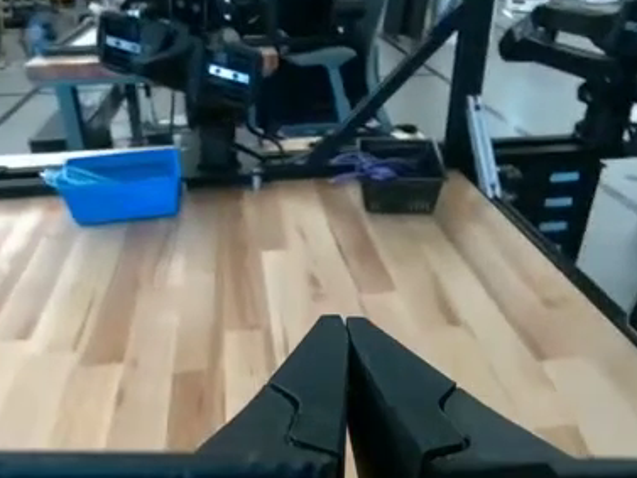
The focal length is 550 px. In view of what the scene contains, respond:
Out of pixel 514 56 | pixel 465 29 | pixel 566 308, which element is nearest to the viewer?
pixel 566 308

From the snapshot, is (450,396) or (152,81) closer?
(450,396)

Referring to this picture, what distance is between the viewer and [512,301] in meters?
0.557

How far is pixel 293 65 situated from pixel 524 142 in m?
1.180

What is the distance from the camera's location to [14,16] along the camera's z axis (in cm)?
523.2

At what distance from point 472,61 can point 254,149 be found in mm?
343

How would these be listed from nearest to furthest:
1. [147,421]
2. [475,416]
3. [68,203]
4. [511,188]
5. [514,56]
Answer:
[475,416], [147,421], [68,203], [511,188], [514,56]

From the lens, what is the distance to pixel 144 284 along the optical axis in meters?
0.581

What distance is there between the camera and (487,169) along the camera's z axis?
785mm

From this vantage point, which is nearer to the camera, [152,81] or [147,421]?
[147,421]

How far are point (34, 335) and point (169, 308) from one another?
12.8 centimetres

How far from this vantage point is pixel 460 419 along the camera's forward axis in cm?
6.6

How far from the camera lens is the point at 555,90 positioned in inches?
161.29

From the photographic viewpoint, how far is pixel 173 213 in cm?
72.8

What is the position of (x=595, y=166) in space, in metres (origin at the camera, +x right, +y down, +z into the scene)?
(0.442, -0.115, 0.897)

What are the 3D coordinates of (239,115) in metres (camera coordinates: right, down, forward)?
(-0.114, -0.174, 0.779)

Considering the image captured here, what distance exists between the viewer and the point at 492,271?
0.605 m

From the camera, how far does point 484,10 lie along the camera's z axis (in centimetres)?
76.2

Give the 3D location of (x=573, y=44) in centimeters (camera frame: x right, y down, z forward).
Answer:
(44.0, -33.5, 97.4)

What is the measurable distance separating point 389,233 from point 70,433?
0.421 meters

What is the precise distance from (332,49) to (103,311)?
1.551m

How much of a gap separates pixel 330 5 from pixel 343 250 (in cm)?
146.1

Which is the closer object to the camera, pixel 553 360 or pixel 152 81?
pixel 553 360
